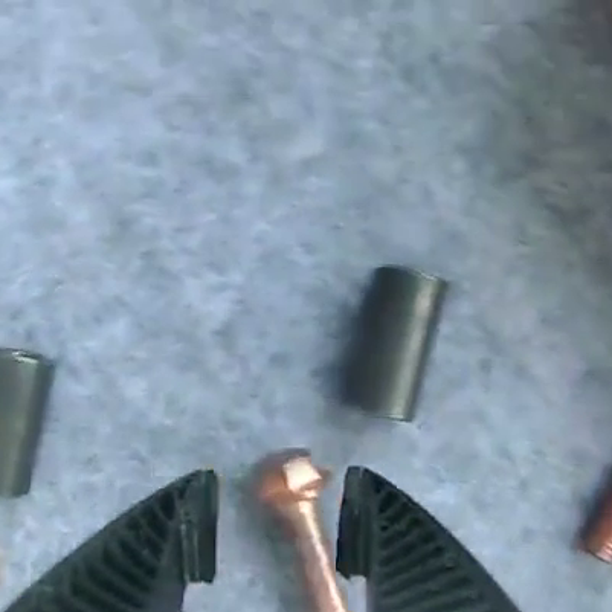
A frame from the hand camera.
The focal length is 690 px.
**Question:** Point to a copper bolt.
**Answer:** 307,534

**Question:** Where in the image can you see a black sleeve?
**Answer:** 391,362

